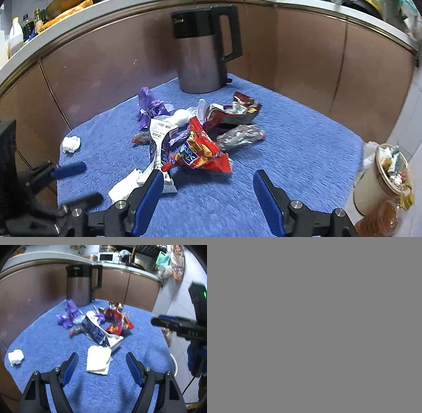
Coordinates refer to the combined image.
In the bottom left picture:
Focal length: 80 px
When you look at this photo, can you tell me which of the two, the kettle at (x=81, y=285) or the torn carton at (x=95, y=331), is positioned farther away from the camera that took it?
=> The kettle, it's more distant.
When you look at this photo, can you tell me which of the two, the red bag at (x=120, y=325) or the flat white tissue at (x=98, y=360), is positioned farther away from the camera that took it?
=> The red bag, it's more distant.
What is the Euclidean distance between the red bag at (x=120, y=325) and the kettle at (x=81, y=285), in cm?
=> It comes to 29.1 centimeters.
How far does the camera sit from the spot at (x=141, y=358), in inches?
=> Estimated at 7.6 inches.
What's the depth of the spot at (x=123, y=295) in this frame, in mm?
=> 989 millimeters from the camera.
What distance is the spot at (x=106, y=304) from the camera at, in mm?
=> Approximately 454 millimeters.
